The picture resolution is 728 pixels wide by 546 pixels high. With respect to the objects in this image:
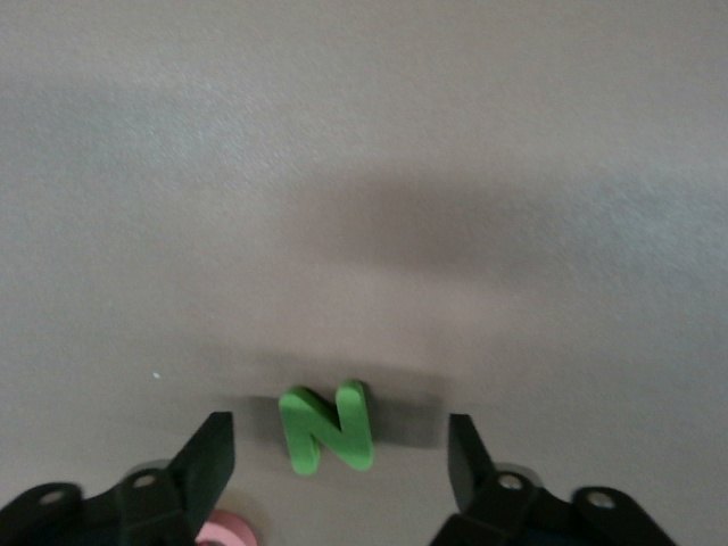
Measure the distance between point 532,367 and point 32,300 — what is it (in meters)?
0.181

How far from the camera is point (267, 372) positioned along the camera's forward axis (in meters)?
0.160

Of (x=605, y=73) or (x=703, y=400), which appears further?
(x=703, y=400)

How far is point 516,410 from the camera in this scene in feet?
0.515

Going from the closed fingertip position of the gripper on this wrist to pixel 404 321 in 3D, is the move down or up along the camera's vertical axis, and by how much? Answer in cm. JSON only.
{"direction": "up", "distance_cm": 4.7}

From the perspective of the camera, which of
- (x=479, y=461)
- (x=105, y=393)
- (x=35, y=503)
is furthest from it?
(x=105, y=393)

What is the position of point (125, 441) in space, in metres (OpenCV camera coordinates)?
(-0.094, 0.064, 0.170)

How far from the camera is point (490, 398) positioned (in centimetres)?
15.7

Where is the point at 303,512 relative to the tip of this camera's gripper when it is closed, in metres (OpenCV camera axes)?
(-0.015, 0.030, 0.008)

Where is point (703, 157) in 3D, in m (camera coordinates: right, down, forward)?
(0.104, -0.037, 0.135)

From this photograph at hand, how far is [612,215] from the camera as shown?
14.1 cm

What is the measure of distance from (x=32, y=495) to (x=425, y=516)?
0.420ft

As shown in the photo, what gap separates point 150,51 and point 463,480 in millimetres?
163

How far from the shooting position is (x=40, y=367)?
165 mm

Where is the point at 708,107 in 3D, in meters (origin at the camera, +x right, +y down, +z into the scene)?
(0.103, -0.052, 0.132)

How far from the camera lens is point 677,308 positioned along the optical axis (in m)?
0.146

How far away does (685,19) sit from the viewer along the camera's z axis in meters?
0.128

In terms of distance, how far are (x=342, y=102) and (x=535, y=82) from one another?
0.059 m

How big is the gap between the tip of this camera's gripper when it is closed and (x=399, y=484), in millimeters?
28

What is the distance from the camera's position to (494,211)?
14.3cm

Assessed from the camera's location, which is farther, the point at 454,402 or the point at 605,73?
the point at 454,402

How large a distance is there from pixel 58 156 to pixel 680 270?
21.0 centimetres

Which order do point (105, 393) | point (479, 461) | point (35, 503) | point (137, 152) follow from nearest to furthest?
point (35, 503) → point (479, 461) → point (137, 152) → point (105, 393)

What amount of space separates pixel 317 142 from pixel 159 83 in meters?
0.054

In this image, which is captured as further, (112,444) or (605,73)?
(112,444)

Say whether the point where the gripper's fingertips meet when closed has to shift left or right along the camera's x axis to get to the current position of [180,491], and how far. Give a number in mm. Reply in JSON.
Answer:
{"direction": "left", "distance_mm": 39}

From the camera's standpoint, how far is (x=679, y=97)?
132mm
